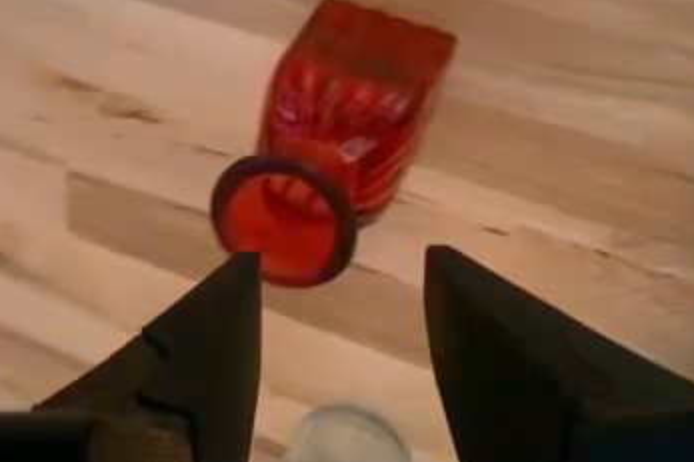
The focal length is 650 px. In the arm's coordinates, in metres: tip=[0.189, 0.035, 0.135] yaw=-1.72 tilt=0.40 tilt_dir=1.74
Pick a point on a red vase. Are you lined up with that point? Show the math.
Red vase: at (313, 187)
Going straight down, the gripper lands at: (467, 39)
Error right in the picture ≈ -0.020 m
Error up in the picture ≈ -0.008 m
Picture right, in the arm's axes = (cos(yaw), sin(yaw)) = (cos(-1.72), sin(-1.72)) = (-0.149, -0.989)
Picture up, in the arm's axes = (-sin(yaw), cos(yaw)) = (0.989, -0.149)
Move = error right * picture right + error up * picture up = -0.020 * (-0.149, -0.989) + (-0.008) * (0.989, -0.149) = (-0.005, 0.021) m
New position = tip + move = (0.189, 0.035) + (-0.005, 0.021) = (0.184, 0.056) m
Length of the move = sqrt((-0.005)^2 + 0.021^2) = 0.022 m
Lined up (within 0.02 m)? 0.022 >= 0.02, so no
